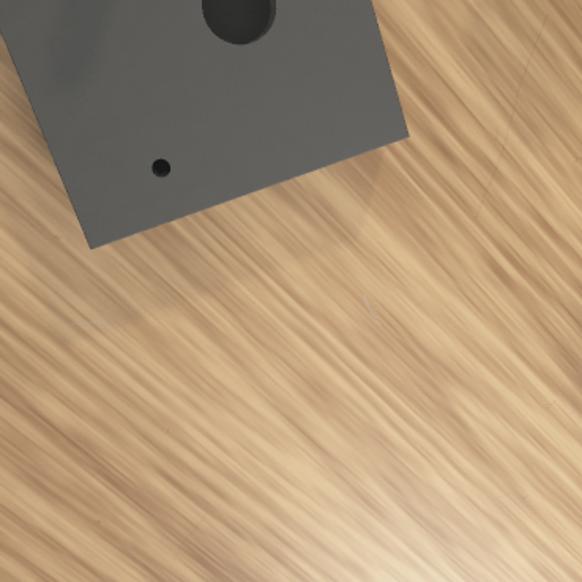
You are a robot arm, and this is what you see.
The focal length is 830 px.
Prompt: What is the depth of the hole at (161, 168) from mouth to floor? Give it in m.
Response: 0.013 metres

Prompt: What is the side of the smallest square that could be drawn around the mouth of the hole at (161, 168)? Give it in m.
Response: 0.006 metres

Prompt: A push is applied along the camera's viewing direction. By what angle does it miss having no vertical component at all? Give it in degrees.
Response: 71°

